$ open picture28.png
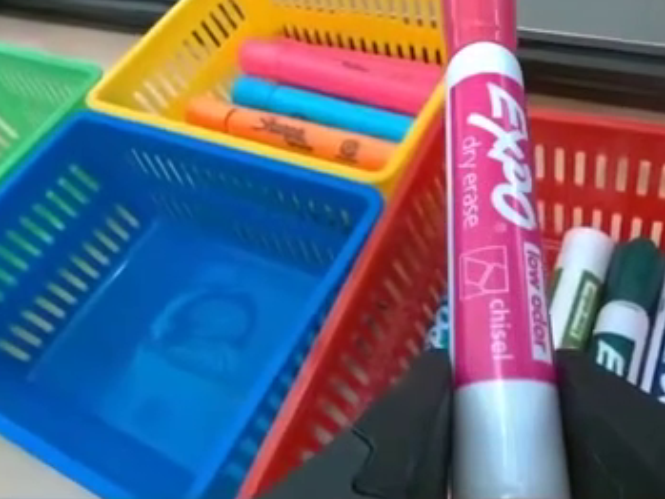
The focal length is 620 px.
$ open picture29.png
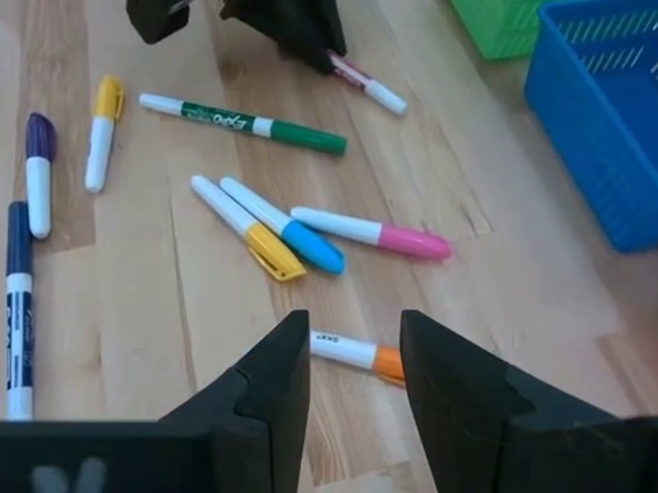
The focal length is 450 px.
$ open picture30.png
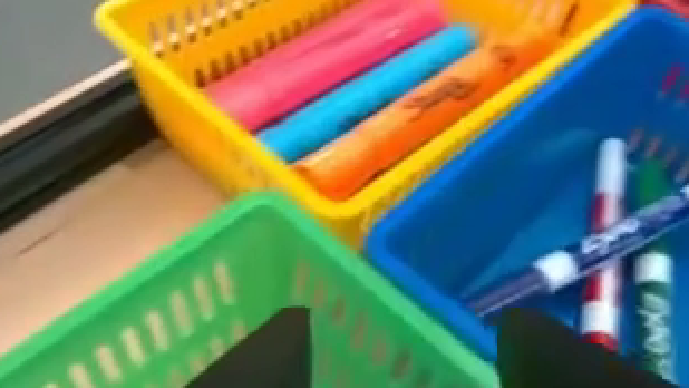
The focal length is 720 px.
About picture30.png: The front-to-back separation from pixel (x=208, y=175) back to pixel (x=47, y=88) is 48 inches.
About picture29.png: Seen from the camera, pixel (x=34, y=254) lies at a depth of 9 inches.
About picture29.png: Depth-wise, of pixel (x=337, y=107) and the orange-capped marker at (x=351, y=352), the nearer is the orange-capped marker at (x=351, y=352).
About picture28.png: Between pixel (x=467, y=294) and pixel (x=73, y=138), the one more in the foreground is pixel (x=467, y=294).
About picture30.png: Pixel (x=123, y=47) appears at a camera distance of 9 inches.
